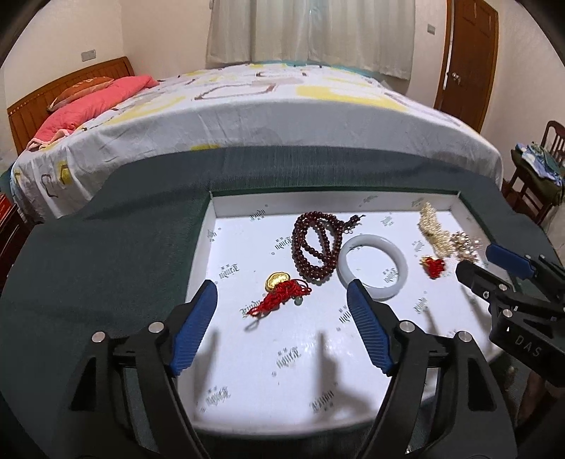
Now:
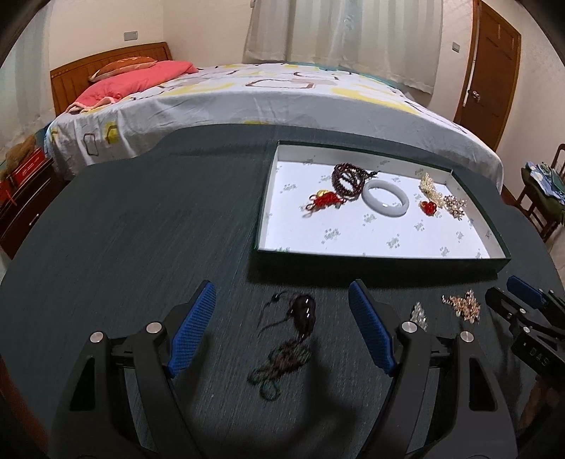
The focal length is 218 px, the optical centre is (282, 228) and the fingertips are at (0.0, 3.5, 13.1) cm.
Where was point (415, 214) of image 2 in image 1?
[416, 282]
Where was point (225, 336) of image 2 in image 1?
out of view
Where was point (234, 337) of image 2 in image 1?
out of view
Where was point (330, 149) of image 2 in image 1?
[288, 193]
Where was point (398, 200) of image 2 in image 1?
[391, 263]
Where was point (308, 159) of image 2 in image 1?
[257, 211]
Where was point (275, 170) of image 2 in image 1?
[209, 239]
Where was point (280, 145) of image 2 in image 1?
[215, 197]
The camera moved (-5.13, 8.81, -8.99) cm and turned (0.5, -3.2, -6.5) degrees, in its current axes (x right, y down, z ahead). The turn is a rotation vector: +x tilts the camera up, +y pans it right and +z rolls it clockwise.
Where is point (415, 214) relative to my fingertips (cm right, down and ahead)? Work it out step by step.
In image 1: (416, 282)
Lens distortion: too large to triangulate
Estimated depth ≈ 26.0 cm
Right of the camera ≈ 18.3 cm
Down from the camera ≈ -1.9 cm
From the fingertips = (right, down, depth) − fingertips = (18.3, -1.9, 26.0) − (0.0, 3.5, 13.1) = (18.3, -5.4, 12.9) cm
Would closing now pinch that exact spot? no
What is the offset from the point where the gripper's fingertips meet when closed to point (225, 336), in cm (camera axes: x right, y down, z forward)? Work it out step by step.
In image 1: out of view, so can't triangulate
Estimated depth ≈ 14.8 cm
Right of the camera ≈ -4.4 cm
Down from the camera ≈ 8.3 cm
From the fingertips = (right, down, depth) − fingertips = (-4.4, 8.3, 14.8) − (0.0, 3.5, 13.1) = (-4.4, 4.8, 1.7) cm
Would closing now pinch that exact spot? no
